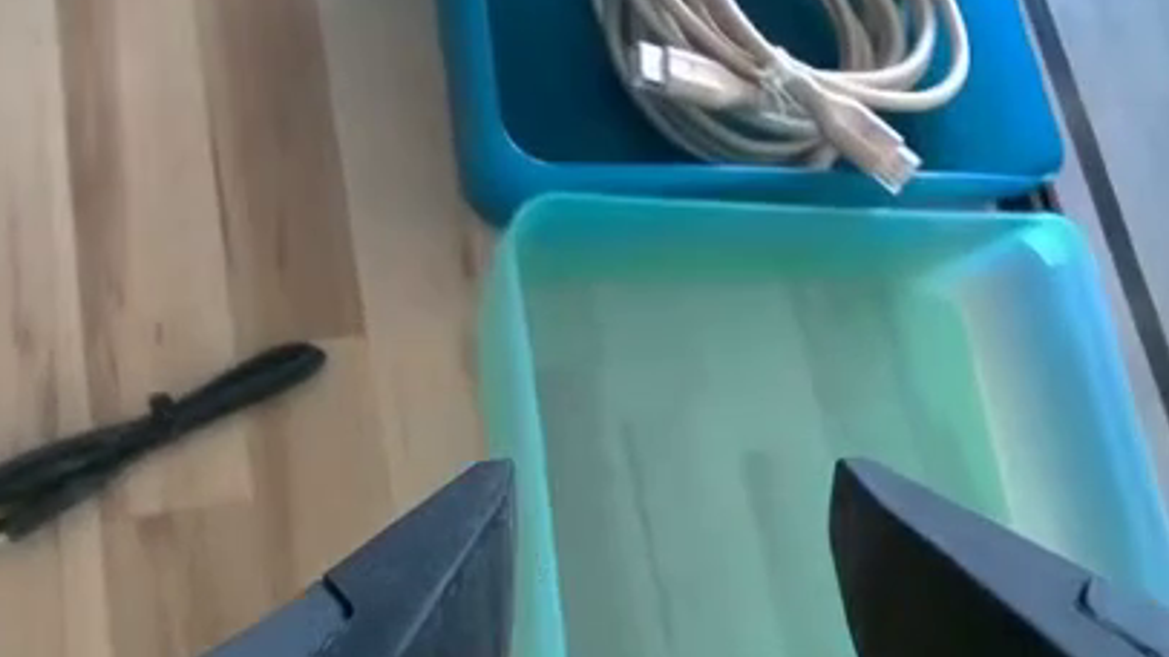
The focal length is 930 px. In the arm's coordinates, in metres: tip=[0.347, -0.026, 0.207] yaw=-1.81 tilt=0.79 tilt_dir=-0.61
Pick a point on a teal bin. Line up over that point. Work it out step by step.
Teal bin: pixel (732, 344)
Going straight down, the gripper lands at: (402, 623)
Gap right in the image ≈ 0.124 m
Gap up in the image ≈ 0.111 m
Image right, in the arm's axes = (cos(yaw), sin(yaw)) = (cos(-1.81), sin(-1.81)) = (-0.237, -0.972)
Image up, in the arm's axes = (-sin(yaw), cos(yaw)) = (0.972, -0.237)
Move = gap right · image right + gap up · image up = 0.124 · (-0.237, -0.972) + 0.111 · (0.972, -0.237) = (0.079, -0.147) m
New position = tip + move = (0.347, -0.026) + (0.079, -0.147) = (0.426, -0.173) m
Length of the move = √(0.079² + (-0.147)²) = 0.167 m
Lined up already (within 0.02 m)? 0.167 ≥ 0.02, so no
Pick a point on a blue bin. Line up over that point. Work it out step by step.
Blue bin: pixel (554, 133)
Going straight down, the gripper lands at: (402, 623)
Gap right in the image ≈ 0.046 m
Gap up in the image ≈ 0.190 m
Image right, in the arm's axes = (cos(yaw), sin(yaw)) = (cos(-1.81), sin(-1.81)) = (-0.237, -0.972)
Image up, in the arm's axes = (-sin(yaw), cos(yaw)) = (0.972, -0.237)
Move = gap right · image right + gap up · image up = 0.046 · (-0.237, -0.972) + 0.190 · (0.972, -0.237) = (0.174, -0.090) m
New position = tip + move = (0.347, -0.026) + (0.174, -0.090) = (0.521, -0.116) m
Length of the move = √(0.174² + (-0.090)²) = 0.196 m
Lined up already (within 0.02 m)? 0.196 ≥ 0.02, so no
